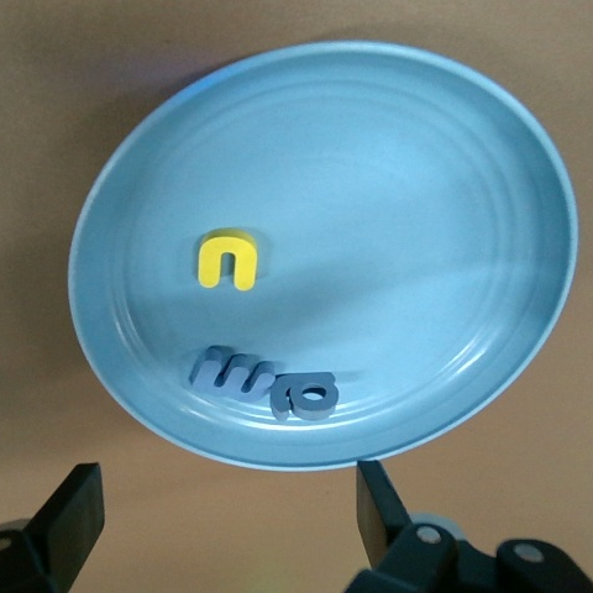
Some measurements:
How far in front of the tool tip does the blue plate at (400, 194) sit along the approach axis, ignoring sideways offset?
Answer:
1.3 in.
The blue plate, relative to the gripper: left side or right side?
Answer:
Right.
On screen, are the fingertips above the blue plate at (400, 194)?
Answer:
No.
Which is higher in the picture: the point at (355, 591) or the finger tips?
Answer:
The finger tips.
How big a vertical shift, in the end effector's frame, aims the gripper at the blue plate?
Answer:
Up: 3.8 in.
